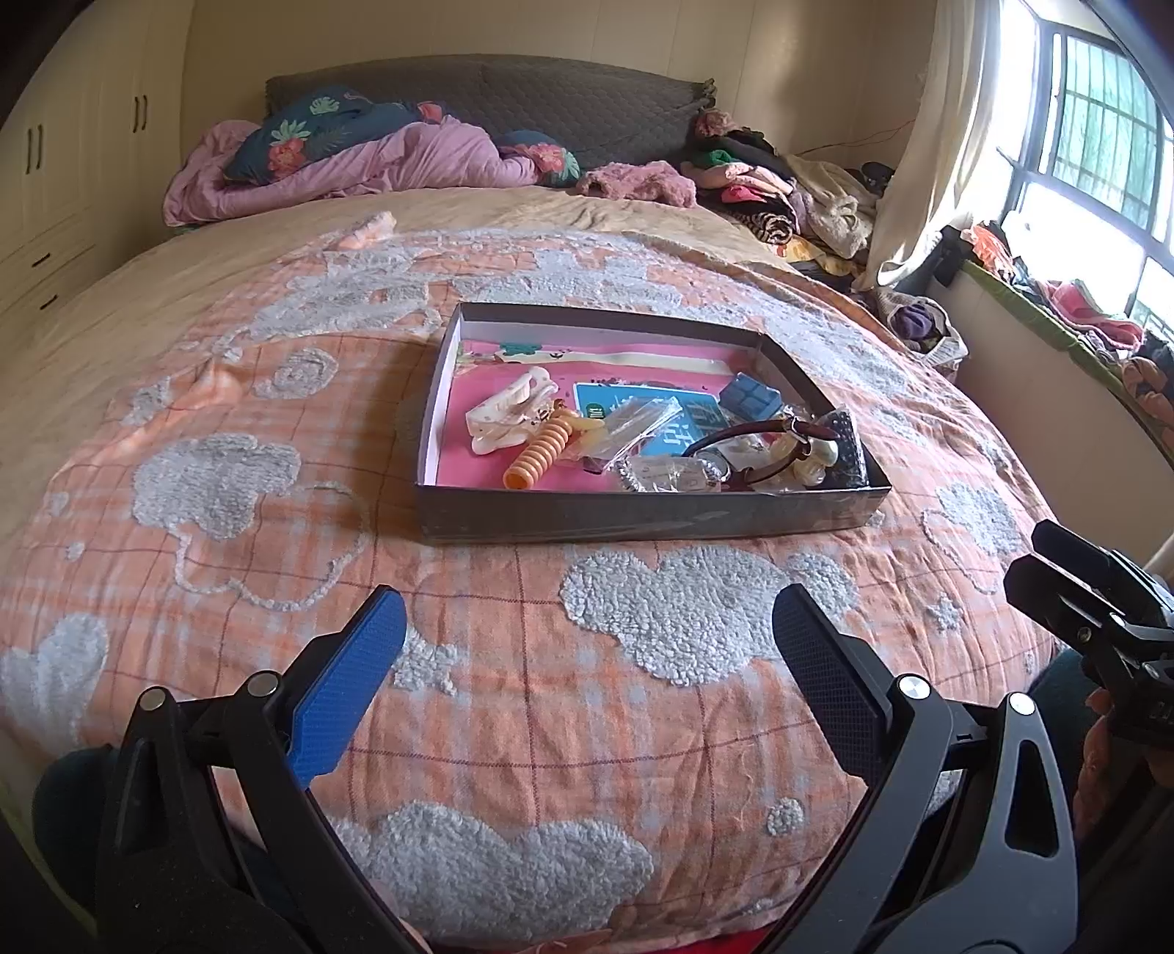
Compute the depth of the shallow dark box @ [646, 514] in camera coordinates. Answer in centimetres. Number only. 23.2
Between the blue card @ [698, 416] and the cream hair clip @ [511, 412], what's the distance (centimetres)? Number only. 15.3
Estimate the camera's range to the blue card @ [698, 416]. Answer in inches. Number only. 13.6
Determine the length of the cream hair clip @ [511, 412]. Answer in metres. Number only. 0.068
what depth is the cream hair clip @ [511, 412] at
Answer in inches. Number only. 10.7
